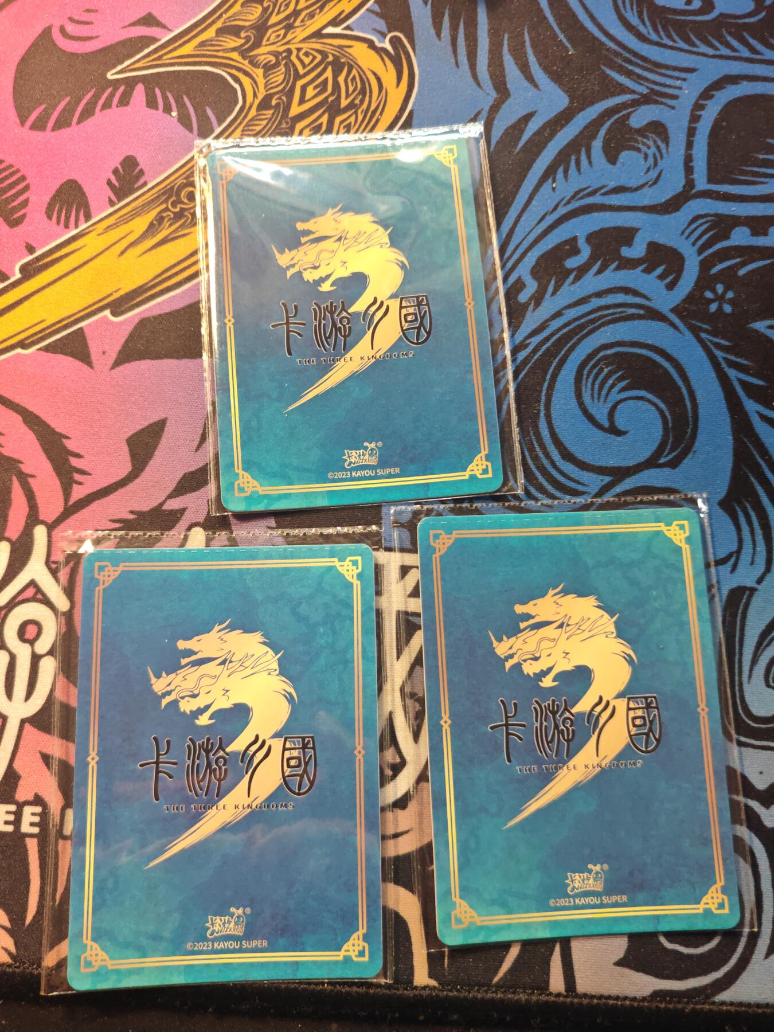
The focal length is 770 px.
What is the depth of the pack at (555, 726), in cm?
16.6
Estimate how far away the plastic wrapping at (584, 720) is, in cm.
16.6
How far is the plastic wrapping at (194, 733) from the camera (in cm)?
16.3
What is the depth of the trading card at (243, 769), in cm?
16.3
